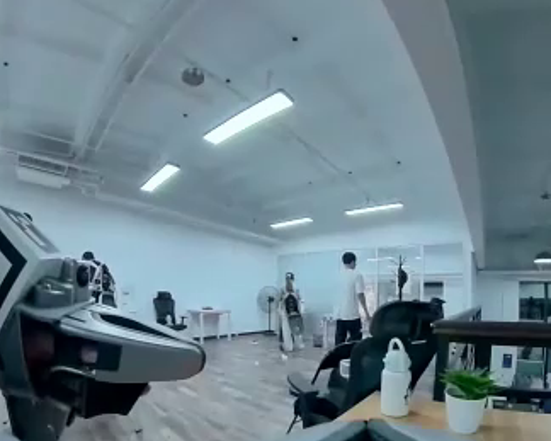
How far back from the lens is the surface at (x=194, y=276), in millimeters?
About 6102 millimeters.
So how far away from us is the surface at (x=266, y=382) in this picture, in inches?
It's 117.4 inches away.
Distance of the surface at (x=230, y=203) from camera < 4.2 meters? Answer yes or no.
no
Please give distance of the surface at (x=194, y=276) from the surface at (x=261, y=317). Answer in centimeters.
It comes to 197.4 centimeters.
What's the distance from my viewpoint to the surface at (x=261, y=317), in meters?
Estimated at 6.586 meters.
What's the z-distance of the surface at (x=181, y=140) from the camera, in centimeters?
The depth is 478.8 centimeters.
